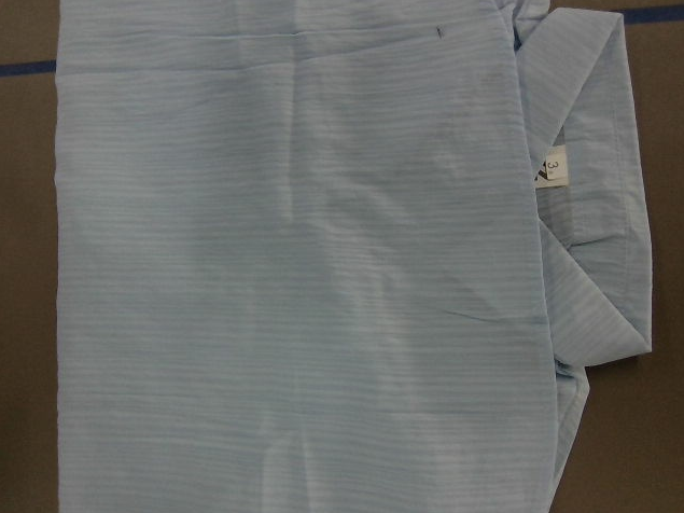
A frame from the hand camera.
Check whether the distance from the camera to point [389, 205] is below 74 centimeters. (Y/N)
Y.

Based on this photo, what's the distance between point [273, 290] and point [533, 318]?
They're about 16.4 centimeters apart.

how far away is point [343, 454] from point [27, 33]
Estimated: 40.0 centimeters.

How far does point [215, 423] lie from the point of view of this shot?
Depth: 33.1 centimeters.

Does point [273, 290] lie beyond 16 centimeters of the camera? (Y/N)
Y.

Say which is more distant from the camera: point [343, 454] or point [27, 33].
Point [27, 33], it's more distant.

Compared with point [239, 49], is point [533, 318] closer to the camera? (Y/N)
Y.

